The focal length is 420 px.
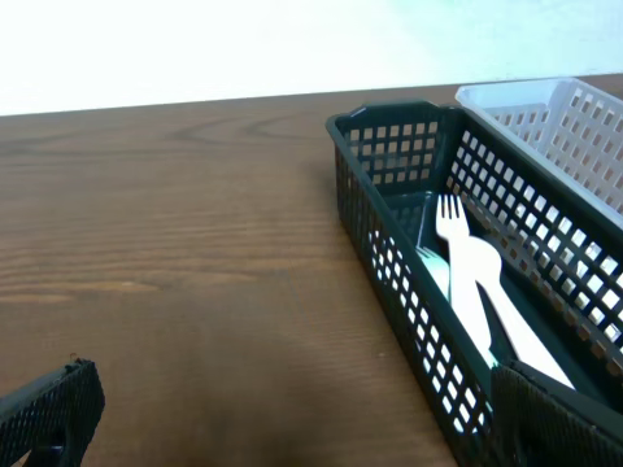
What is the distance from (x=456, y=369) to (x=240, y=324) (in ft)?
0.481

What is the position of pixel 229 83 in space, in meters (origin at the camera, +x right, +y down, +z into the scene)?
(-0.115, -0.207, 0.576)

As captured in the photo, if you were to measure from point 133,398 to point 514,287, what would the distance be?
27.4 cm

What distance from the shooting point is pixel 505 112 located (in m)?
0.417

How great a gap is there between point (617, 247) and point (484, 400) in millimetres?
131

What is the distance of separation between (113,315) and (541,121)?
0.430 meters

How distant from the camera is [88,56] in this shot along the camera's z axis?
51.5 centimetres

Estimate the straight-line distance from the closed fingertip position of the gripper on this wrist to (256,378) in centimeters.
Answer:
17.6

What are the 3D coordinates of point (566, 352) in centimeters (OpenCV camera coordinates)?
(16.3, 7.6, 27.6)

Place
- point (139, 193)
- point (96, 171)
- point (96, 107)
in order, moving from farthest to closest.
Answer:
point (96, 107) > point (96, 171) > point (139, 193)

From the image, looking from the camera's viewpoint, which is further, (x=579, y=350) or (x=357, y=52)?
(x=357, y=52)

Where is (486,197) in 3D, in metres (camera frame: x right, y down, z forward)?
(0.139, -0.029, 0.344)

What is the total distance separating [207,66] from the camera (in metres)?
0.557

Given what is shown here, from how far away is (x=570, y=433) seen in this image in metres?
0.072

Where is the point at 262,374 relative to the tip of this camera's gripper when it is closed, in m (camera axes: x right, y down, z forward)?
(-0.025, 0.054, 0.167)

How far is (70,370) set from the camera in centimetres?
8.5

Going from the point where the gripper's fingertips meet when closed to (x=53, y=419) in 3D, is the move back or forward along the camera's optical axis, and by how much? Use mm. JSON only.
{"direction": "back", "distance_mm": 17}

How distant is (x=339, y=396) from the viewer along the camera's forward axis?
0.253 metres

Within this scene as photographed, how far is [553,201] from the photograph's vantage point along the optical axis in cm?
28.0

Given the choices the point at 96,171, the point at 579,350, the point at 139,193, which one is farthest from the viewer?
the point at 96,171

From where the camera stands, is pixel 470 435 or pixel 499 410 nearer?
pixel 499 410

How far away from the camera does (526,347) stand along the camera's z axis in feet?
0.912

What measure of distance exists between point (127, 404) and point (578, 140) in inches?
16.88

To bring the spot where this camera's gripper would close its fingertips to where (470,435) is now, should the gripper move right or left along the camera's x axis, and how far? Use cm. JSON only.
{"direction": "right", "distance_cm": 8.1}

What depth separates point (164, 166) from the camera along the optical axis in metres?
0.444

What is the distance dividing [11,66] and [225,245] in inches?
15.83

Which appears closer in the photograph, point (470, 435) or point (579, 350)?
point (470, 435)
